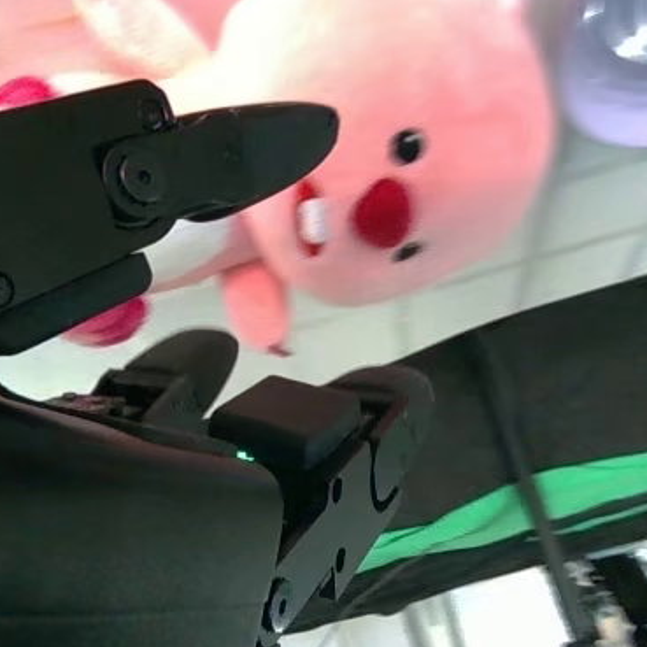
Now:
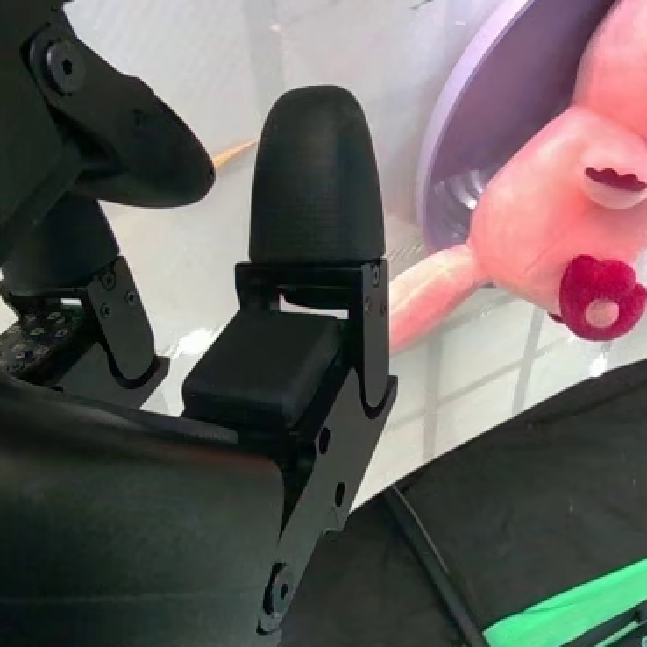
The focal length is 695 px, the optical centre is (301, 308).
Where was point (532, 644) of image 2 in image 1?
[581, 493]
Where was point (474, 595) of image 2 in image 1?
[535, 440]
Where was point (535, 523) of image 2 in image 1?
[615, 386]
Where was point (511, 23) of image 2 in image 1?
out of view
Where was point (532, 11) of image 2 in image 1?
out of view
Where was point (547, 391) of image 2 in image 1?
out of view
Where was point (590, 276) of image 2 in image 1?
moved
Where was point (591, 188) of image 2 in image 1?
moved
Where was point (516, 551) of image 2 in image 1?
[588, 408]
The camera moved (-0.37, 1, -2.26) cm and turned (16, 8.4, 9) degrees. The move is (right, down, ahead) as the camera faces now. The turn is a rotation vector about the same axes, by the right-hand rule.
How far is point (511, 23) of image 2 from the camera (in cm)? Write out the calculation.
In image 1: out of view, so can't triangulate
Estimated depth ~ 27.6 cm
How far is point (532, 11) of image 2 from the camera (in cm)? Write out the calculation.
In image 1: out of view, so can't triangulate
Estimated depth ~ 28.8 cm
